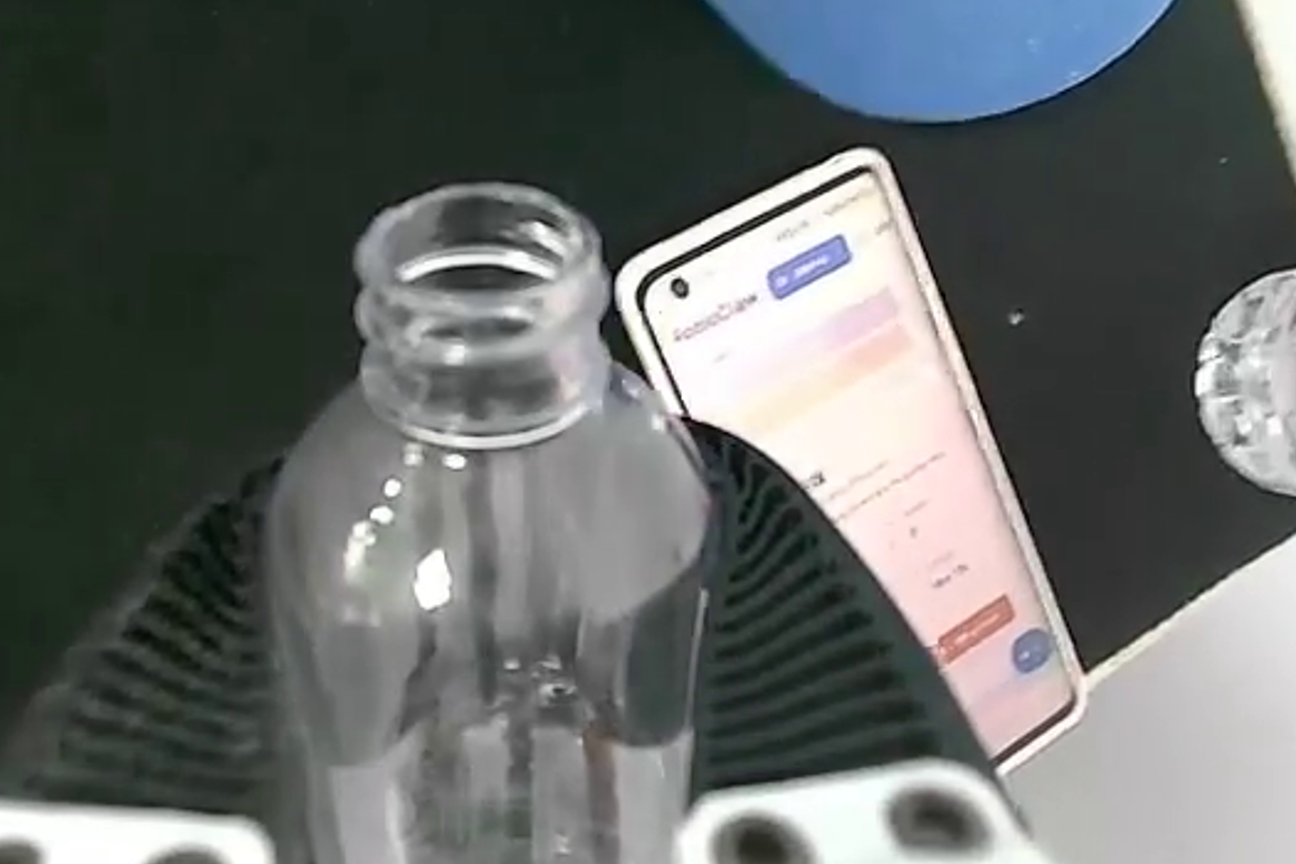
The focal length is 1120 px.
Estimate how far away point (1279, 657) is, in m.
0.328
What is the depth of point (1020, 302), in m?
0.280
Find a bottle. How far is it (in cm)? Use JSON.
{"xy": [1287, 349], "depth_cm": 28.3}
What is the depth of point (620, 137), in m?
0.249
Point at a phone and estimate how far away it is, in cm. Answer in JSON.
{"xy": [788, 324], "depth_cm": 26.1}
